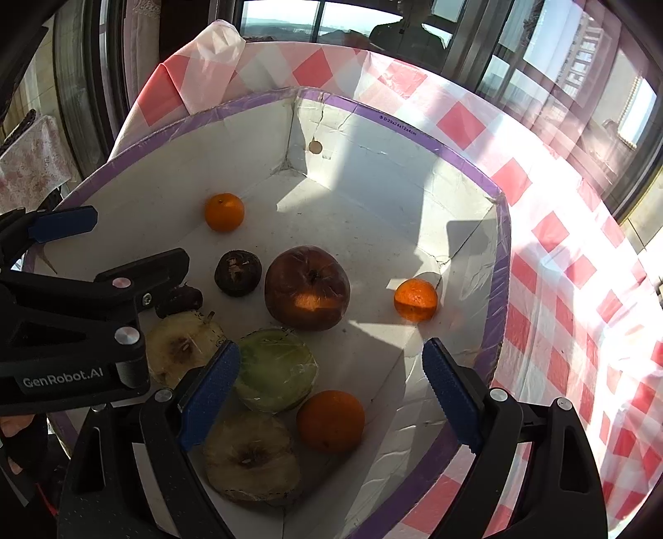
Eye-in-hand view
Determine the 3D coordinates of the dark red apple in the camera frame, defined as x right, y down, z forward, and express them in cm. (-1.6, 0.8, 17.0)
